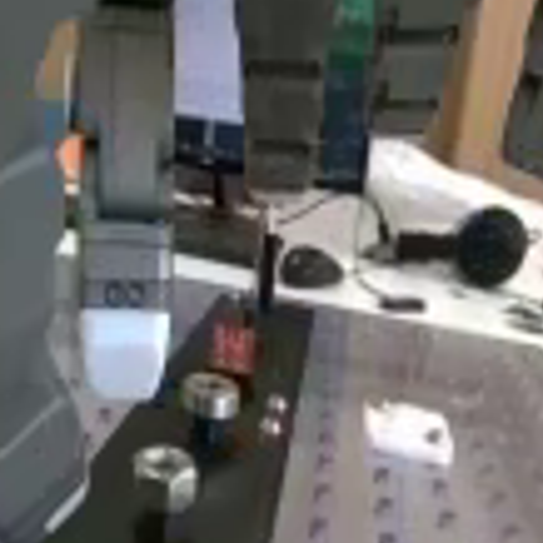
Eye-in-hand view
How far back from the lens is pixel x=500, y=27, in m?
2.659 m
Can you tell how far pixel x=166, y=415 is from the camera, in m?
0.287 m
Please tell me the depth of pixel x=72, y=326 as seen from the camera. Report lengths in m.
0.402 m
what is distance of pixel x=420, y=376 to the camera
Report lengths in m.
0.420 m
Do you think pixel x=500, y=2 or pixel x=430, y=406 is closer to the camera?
Pixel x=430, y=406
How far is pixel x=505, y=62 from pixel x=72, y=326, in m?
2.547 m
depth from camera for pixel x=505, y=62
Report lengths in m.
2.666 m
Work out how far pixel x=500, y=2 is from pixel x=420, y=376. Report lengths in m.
2.487 m
